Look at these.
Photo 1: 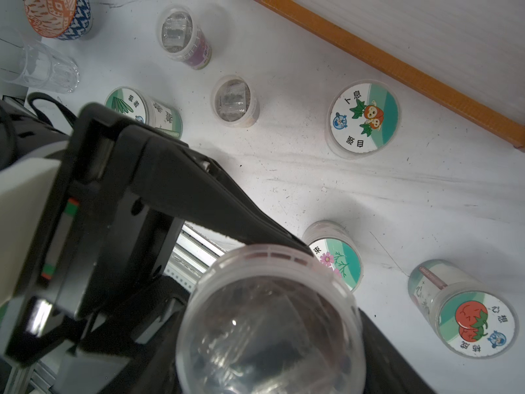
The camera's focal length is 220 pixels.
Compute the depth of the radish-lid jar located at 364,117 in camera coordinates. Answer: 25.8 cm from the camera.
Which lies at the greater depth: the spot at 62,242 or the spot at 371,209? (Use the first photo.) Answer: Farther: the spot at 371,209
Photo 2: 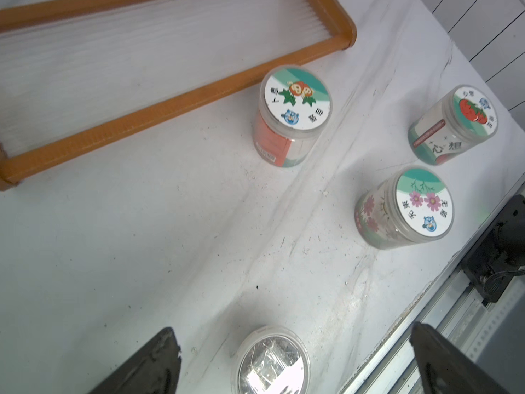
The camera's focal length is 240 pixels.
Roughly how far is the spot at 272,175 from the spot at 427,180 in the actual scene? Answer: Around 18.5 cm.
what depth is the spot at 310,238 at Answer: 30.4 cm or so.
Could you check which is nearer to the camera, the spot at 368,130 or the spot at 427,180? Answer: The spot at 427,180.
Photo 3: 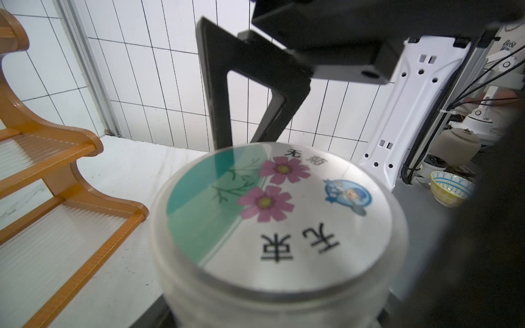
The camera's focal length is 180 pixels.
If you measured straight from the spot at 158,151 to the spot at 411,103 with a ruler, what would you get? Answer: Around 60.8 cm.
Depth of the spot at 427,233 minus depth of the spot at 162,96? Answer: My estimate is -14.1 cm.
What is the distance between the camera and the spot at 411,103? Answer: I'd say 25.6 cm.
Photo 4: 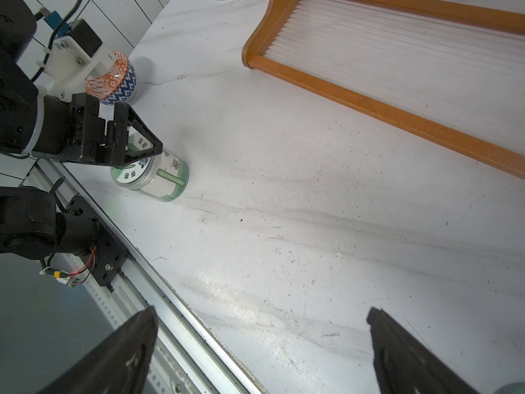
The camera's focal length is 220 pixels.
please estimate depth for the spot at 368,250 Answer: 28.0 cm or so.
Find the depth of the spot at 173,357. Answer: 31.6 cm, roughly.
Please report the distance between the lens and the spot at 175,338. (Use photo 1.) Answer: It's 7.2 cm away.
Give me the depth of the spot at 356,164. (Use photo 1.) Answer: It's 34.2 cm away.
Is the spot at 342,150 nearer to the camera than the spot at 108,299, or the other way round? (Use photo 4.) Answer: The spot at 342,150 sits closer.
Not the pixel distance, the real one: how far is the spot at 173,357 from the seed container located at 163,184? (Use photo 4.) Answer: Somewhere around 23.9 cm.
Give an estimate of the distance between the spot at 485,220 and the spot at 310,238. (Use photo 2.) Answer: Just about 31.6 cm.
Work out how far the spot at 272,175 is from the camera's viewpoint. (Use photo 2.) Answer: Estimated at 31.9 cm.
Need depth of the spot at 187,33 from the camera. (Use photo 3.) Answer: It's about 48.7 cm away.
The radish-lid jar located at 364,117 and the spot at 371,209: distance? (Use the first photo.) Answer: Just about 14.6 cm.
